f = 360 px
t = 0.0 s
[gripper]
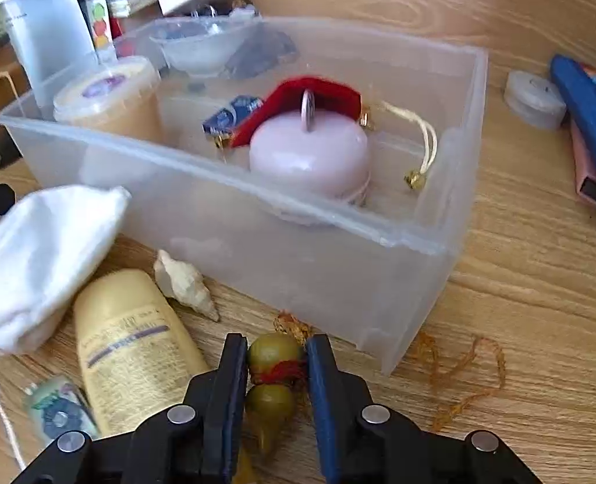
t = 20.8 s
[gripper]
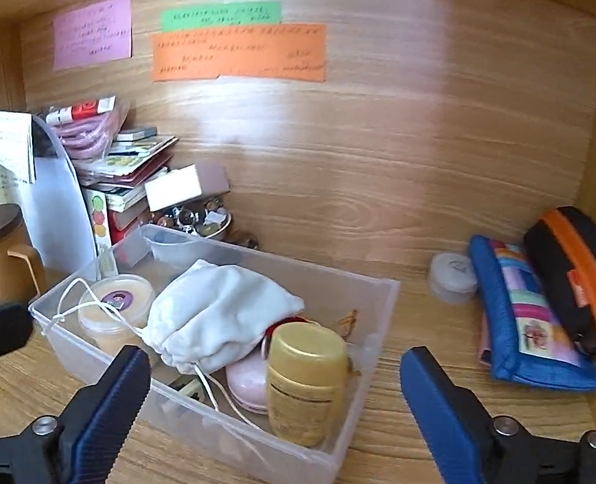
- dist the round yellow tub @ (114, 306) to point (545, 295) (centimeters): 38.1
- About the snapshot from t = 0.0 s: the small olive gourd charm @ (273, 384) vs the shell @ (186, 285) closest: small olive gourd charm
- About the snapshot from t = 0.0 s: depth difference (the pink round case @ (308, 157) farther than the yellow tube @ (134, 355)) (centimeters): 4.5
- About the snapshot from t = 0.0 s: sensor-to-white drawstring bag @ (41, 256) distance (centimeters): 12.3
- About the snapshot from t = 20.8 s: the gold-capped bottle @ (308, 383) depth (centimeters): 17.9
